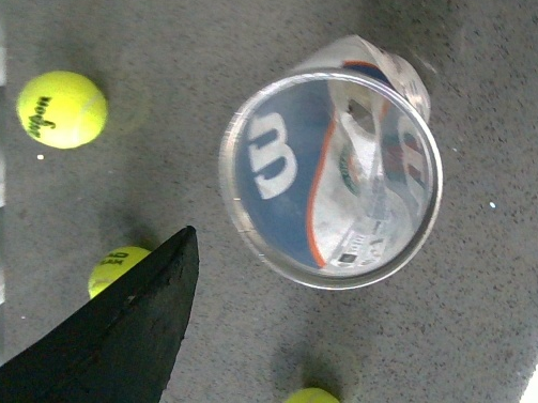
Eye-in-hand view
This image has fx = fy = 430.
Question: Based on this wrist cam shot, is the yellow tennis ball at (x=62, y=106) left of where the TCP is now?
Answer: yes

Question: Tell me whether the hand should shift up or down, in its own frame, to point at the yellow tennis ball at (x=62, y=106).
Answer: down

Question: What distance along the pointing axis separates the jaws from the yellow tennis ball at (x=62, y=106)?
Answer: about 26.7 cm

